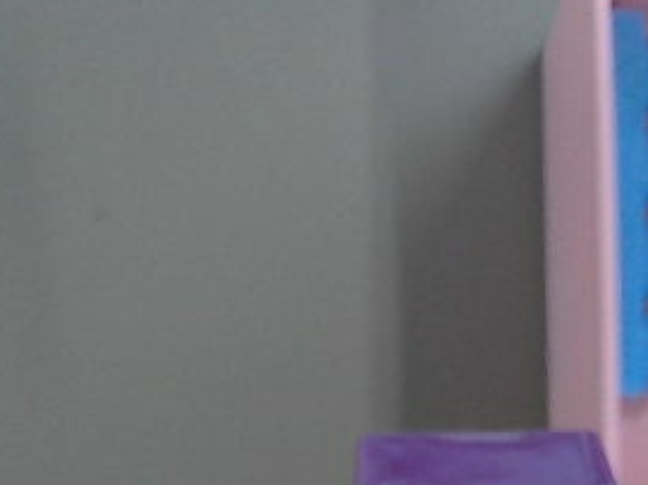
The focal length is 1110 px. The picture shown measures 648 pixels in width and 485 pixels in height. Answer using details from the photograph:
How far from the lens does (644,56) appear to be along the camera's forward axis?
0.382m

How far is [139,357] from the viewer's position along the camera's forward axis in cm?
38.9

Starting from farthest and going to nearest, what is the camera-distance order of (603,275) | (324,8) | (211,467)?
(324,8), (211,467), (603,275)

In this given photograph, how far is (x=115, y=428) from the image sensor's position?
0.384m

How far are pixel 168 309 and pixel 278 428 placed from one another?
0.057 metres

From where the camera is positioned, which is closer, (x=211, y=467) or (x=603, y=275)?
(x=603, y=275)

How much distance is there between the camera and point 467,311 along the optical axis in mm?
394

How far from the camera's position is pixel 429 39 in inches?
16.32

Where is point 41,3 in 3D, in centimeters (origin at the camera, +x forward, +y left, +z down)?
(41.5, 10.1, -8.5)

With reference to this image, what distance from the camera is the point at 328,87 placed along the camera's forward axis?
1.347ft

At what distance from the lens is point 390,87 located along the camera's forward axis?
411 millimetres

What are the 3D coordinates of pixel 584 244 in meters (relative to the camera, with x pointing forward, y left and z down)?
(0.321, -0.076, 0.001)

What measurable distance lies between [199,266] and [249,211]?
0.026 m

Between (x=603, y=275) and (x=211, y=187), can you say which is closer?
(x=603, y=275)

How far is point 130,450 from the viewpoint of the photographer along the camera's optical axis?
38.2 centimetres

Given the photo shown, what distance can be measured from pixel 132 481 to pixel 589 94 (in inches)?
7.80

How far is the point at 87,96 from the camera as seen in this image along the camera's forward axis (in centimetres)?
40.8

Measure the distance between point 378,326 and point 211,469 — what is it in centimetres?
7.6

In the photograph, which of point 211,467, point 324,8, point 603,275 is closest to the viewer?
point 603,275

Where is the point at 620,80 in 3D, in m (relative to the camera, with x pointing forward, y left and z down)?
(0.376, -0.101, -0.055)

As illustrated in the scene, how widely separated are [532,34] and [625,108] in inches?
2.24

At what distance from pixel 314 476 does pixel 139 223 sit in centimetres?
10.8
